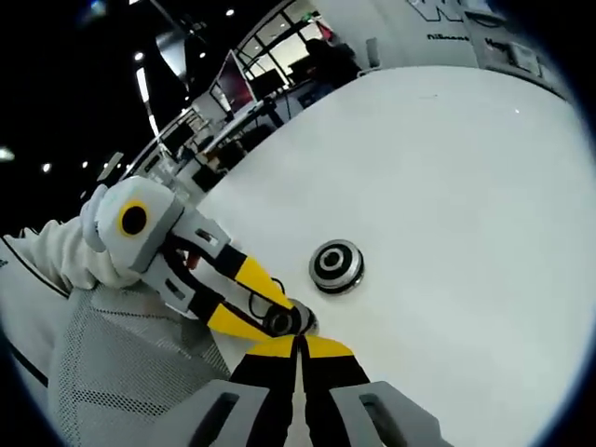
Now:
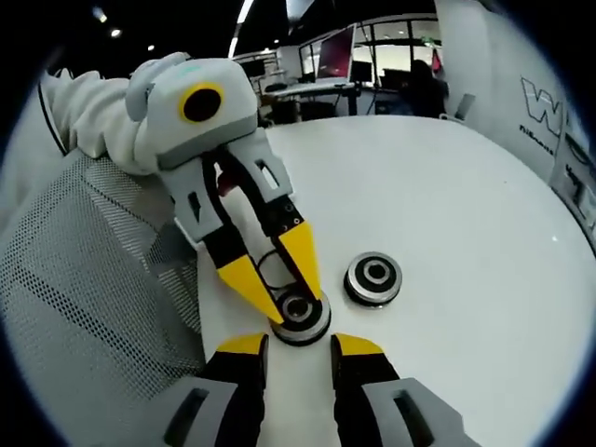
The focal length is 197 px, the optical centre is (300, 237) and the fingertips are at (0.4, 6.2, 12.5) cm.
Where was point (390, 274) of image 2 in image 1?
[344, 255]
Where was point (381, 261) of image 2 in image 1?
[333, 247]
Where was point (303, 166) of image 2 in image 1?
[250, 203]
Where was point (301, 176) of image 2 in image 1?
[250, 212]
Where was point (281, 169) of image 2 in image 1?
[215, 227]
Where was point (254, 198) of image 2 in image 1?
[209, 260]
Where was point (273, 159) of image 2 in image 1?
[207, 223]
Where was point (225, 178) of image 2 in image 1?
[191, 254]
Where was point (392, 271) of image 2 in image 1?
[346, 251]
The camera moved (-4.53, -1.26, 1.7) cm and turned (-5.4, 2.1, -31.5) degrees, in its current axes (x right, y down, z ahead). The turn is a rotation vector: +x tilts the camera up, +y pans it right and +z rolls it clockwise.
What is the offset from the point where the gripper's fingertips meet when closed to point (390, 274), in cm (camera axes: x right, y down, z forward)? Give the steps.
Match in image 1: (344, 255)
Lens distortion: too large to triangulate
Depth by eye ≈ 13.2 cm
Right of the camera ≈ 6.6 cm
Down from the camera ≈ 2.7 cm
From the fingertips = (right, down, depth) - fingertips = (6.6, 2.7, 13.2) - (0.4, 6.2, 12.5) = (6.2, -3.5, 0.7) cm
Between the fingers? no
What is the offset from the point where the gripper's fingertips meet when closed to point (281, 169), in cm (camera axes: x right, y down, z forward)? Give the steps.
Match in image 1: (215, 227)
Lens distortion: too large to triangulate
Depth by eye ≈ 13.1 cm
Right of the camera ≈ -1.3 cm
Down from the camera ≈ -4.7 cm
From the fingertips = (right, down, depth) - fingertips = (-1.3, -4.7, 13.1) - (0.4, 6.2, 12.5) = (-1.7, -10.9, 0.6) cm
Between the fingers? no
